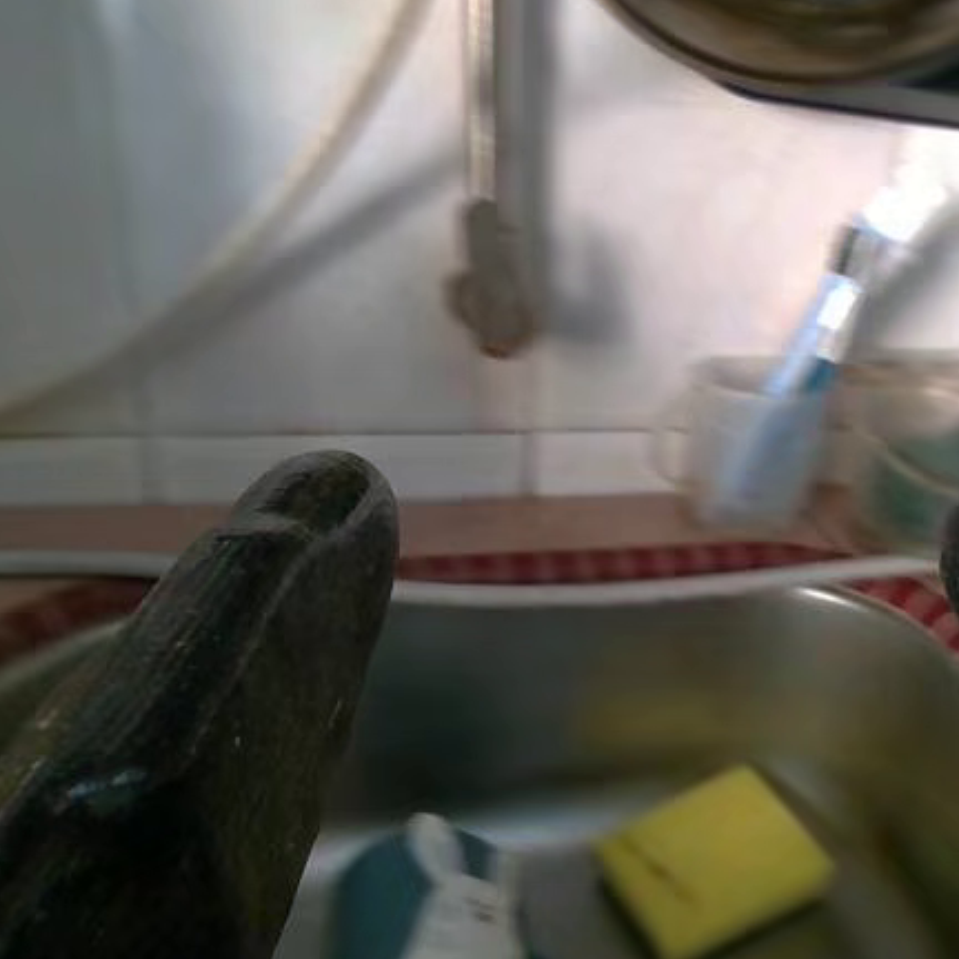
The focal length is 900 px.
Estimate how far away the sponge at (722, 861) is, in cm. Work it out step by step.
True span ≈ 9.6 cm
Opposite edges: (629, 913), (798, 819)
Span in the image = sqrt((798 - 629)^2 + (913 - 819)^2) = 193 px
Distance = focal length * true span / span in the image = 900 * 9.6 / 193 = 44.8 cm
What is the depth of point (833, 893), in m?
0.429
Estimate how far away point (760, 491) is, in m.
0.447
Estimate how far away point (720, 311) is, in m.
0.479
